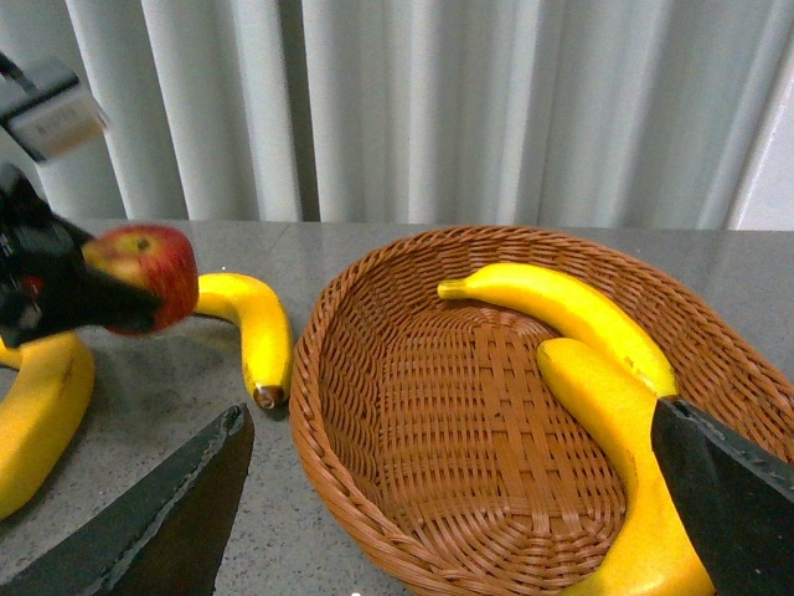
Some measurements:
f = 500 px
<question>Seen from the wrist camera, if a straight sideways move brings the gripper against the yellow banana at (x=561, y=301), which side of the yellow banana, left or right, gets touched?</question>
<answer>left</answer>
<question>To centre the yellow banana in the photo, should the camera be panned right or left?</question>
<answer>right</answer>
